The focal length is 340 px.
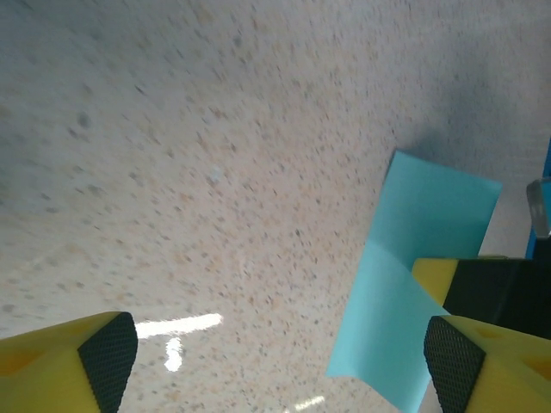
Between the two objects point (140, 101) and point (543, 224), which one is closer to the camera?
point (140, 101)

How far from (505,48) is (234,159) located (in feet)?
1.320

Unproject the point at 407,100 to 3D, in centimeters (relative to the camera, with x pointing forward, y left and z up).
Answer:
(27.9, -11.0, 8.8)

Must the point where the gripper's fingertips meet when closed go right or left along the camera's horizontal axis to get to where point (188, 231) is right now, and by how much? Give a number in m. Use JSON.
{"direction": "left", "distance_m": 0.046}

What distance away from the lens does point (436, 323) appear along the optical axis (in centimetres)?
8.7

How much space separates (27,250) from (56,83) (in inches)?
2.56

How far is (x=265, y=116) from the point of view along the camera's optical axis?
190 mm

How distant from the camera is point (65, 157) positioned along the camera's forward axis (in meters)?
0.131

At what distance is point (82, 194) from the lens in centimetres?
13.7

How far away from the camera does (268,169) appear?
196 mm

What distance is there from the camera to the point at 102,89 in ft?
0.445

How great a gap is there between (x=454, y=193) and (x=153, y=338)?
237 millimetres

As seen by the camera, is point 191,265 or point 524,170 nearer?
point 191,265

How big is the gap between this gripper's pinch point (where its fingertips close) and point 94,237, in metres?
0.095

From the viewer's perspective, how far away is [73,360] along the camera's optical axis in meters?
0.067

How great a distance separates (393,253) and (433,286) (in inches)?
1.60

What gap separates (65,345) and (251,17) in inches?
6.63

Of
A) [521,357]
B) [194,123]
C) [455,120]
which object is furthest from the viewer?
[455,120]

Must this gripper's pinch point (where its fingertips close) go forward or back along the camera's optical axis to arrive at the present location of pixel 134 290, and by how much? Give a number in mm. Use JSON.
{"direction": "forward", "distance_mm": 64}

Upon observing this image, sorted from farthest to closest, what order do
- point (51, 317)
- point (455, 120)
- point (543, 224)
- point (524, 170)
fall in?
point (524, 170) > point (455, 120) > point (543, 224) > point (51, 317)

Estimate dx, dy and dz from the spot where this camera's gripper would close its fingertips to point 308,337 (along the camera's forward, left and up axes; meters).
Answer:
(0.151, -0.023, -0.062)

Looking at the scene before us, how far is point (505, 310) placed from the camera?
0.695 feet

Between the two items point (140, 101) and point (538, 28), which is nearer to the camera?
point (140, 101)

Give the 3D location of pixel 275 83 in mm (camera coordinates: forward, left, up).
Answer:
(191, 0, 70)

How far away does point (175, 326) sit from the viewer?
17.3cm

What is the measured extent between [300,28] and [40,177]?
0.156 metres

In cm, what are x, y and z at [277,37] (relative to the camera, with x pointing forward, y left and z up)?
(18.7, -0.1, 9.4)
